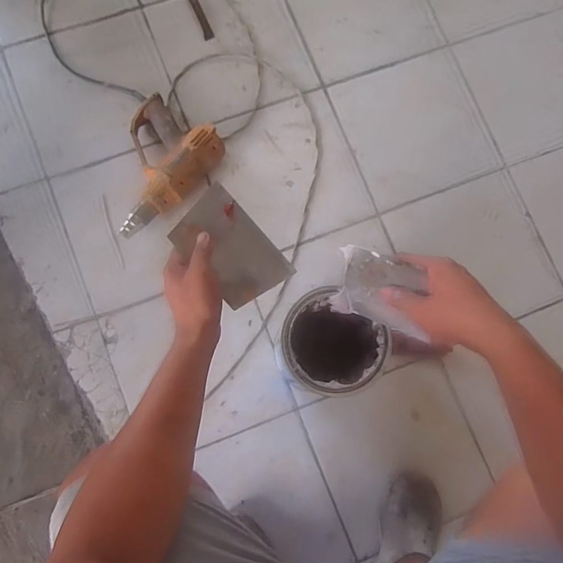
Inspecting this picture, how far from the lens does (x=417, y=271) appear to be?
0.429m

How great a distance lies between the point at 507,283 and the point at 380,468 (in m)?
0.462

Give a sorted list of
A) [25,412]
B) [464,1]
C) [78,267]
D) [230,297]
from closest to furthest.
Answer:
[230,297], [25,412], [78,267], [464,1]

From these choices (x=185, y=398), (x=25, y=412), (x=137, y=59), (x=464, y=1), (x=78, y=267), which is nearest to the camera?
(x=185, y=398)

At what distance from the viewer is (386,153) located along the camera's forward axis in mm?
929

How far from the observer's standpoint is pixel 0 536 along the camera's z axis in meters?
0.699

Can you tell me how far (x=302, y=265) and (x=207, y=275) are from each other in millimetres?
430

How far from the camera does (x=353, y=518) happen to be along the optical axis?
75.9 cm

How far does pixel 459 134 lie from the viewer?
960 millimetres

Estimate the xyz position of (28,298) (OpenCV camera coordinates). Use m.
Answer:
(-0.497, 0.037, 0.808)

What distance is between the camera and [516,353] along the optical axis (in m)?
0.370

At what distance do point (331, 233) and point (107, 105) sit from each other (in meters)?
0.532

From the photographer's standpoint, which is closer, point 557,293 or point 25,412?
point 25,412

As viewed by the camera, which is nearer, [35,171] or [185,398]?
[185,398]

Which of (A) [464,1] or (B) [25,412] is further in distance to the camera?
(A) [464,1]

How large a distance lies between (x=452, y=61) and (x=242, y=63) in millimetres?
470

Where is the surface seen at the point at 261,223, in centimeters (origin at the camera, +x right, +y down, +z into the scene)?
(-4.1, -11.2, 86.1)

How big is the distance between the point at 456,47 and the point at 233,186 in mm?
607

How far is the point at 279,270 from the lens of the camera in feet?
1.713

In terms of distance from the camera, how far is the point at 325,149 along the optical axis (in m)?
0.912

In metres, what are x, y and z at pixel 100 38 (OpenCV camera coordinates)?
(-0.393, -0.517, 0.960)

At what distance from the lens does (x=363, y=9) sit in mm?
1029

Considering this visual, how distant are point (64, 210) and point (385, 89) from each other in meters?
0.733
